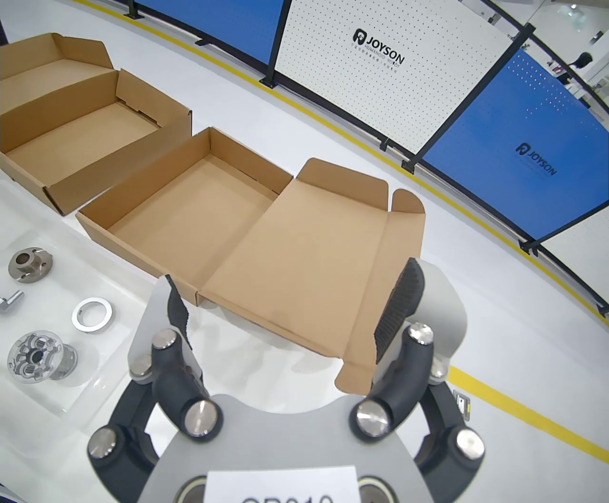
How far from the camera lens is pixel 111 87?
0.480m

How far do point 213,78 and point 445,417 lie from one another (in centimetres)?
200.2

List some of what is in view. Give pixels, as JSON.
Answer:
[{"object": "small bright stubby pin", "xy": [11, 300]}, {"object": "grey flanged hub", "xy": [28, 265]}, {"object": "flat silver ring", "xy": [92, 315]}]

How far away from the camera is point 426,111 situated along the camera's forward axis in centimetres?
156.0

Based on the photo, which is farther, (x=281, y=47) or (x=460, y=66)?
(x=281, y=47)

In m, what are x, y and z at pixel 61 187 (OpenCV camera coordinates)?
(-0.361, -0.094, 0.325)

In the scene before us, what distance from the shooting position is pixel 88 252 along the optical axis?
1.039ft

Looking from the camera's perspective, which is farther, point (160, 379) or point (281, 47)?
point (281, 47)

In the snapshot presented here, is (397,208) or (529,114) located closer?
(397,208)

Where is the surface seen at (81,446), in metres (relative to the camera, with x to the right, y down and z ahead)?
(-0.251, 0.226, 0.237)

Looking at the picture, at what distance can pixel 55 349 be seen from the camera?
0.244 meters

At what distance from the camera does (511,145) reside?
1.522m

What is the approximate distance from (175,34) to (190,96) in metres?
0.892

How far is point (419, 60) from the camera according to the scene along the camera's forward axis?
4.392 feet

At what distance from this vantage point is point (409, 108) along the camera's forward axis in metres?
1.588

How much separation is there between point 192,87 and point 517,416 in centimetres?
268.7

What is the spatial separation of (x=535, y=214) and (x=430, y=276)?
8.507 feet

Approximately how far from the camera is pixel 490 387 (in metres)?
1.136
